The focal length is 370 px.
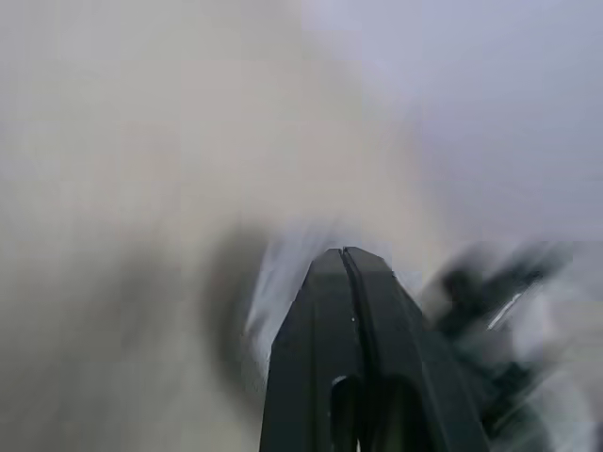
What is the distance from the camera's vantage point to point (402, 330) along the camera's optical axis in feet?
0.211

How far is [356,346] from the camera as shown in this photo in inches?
2.52

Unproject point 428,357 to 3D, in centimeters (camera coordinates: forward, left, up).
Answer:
(6.0, -2.0, -2.1)

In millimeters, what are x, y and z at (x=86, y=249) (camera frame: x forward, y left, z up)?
(122, 72, -7)

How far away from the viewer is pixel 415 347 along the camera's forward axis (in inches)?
2.43

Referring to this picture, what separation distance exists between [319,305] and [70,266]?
0.091 metres

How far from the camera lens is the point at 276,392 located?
0.057 m

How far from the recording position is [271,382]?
2.27 inches

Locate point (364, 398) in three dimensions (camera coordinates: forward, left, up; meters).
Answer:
(0.062, -0.010, -0.029)

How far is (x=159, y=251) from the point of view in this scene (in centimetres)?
14.4

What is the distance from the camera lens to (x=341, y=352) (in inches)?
2.42

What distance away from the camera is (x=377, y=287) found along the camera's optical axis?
0.070 metres

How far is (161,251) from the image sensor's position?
14.4 centimetres
